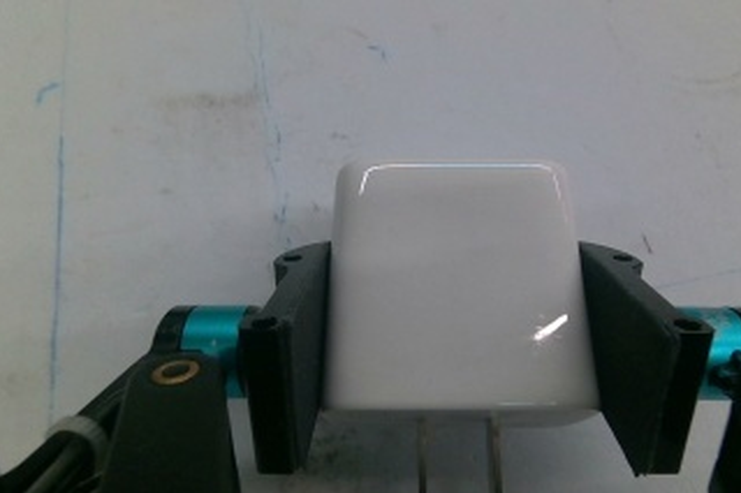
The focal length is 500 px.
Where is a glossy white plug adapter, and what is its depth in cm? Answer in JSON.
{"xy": [457, 341], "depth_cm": 7.7}
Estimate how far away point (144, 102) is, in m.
0.14
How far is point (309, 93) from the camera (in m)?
0.15
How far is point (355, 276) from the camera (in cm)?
8.1
